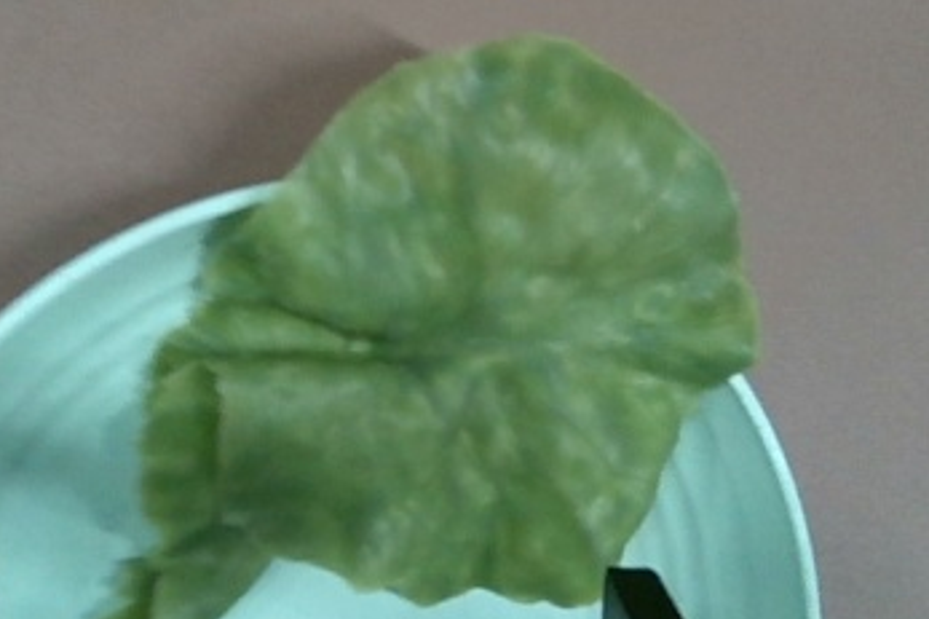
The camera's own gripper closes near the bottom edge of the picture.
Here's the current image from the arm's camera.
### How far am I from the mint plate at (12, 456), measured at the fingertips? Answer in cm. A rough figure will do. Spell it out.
six centimetres

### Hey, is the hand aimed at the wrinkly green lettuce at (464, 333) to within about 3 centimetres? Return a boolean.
false

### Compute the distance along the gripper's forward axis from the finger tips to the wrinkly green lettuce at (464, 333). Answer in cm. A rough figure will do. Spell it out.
four centimetres

